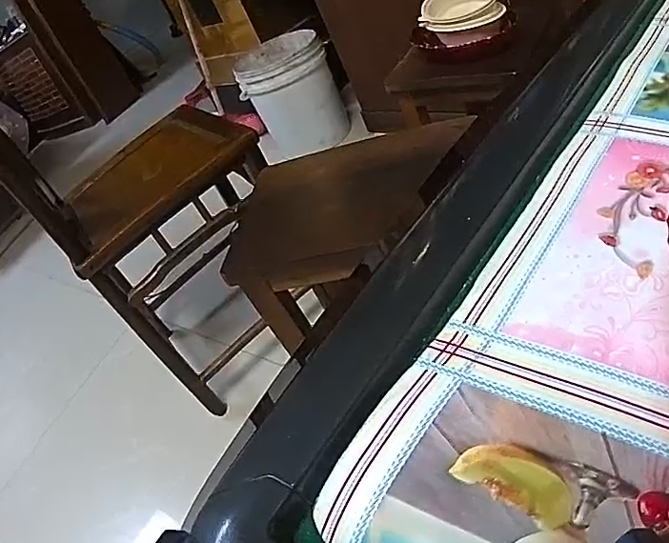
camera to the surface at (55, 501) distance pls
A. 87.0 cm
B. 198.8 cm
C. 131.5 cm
C.
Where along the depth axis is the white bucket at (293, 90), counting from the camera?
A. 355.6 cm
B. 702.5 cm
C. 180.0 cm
C.
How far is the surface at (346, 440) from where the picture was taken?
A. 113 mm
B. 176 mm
B.
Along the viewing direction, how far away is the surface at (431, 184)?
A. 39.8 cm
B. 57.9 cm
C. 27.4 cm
C.
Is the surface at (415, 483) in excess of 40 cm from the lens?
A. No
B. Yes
A.
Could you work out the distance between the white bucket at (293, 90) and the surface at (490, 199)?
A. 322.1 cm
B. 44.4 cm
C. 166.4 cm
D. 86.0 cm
C.
